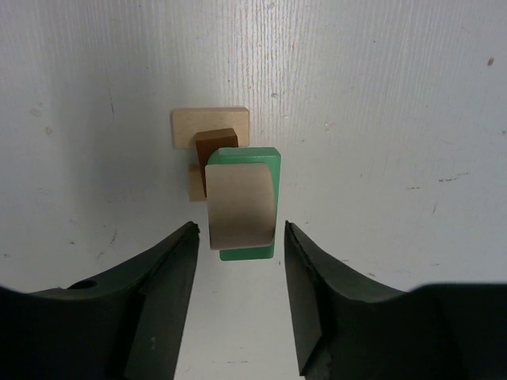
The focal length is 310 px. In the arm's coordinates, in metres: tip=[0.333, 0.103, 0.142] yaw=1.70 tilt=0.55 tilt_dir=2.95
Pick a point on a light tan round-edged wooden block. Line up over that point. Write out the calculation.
Light tan round-edged wooden block: pixel (242, 206)
Going straight down, the gripper lands at: (240, 229)
Gap right in the image ≈ 0.001 m
Gap up in the image ≈ 0.014 m
Image right, in the arm's axes = (cos(yaw), sin(yaw)) = (cos(1.70), sin(1.70)) = (-0.129, 0.992)
Image up, in the arm's axes = (-sin(yaw), cos(yaw)) = (-0.992, -0.129)
Move = gap right × image right + gap up × image up = 0.001 × (-0.129, 0.992) + 0.014 × (-0.992, -0.129) = (-0.014, -0.001) m
New position = tip + move = (0.333, 0.103) + (-0.014, -0.001) = (0.319, 0.102) m
Distance to move = √((-0.014)² + (-0.001)²) = 0.014 m
Lined up before the move (within 0.02 m)? 0.014 < 0.02, so yes
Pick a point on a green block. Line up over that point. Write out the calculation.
Green block: pixel (268, 156)
Going straight down, the gripper lands at: (240, 229)
Gap right in the image ≈ 0.014 m
Gap up in the image ≈ 0.033 m
Image right, in the arm's axes = (cos(yaw), sin(yaw)) = (cos(1.70), sin(1.70)) = (-0.129, 0.992)
Image up, in the arm's axes = (-sin(yaw), cos(yaw)) = (-0.992, -0.129)
Move = gap right × image right + gap up × image up = 0.014 × (-0.129, 0.992) + 0.033 × (-0.992, -0.129) = (-0.035, 0.010) m
New position = tip + move = (0.333, 0.103) + (-0.035, 0.010) = (0.298, 0.113) m
Distance to move = √((-0.035)² + 0.010²) = 0.036 m
Lined up before the move (within 0.02 m)? 0.036 ≥ 0.02, so no
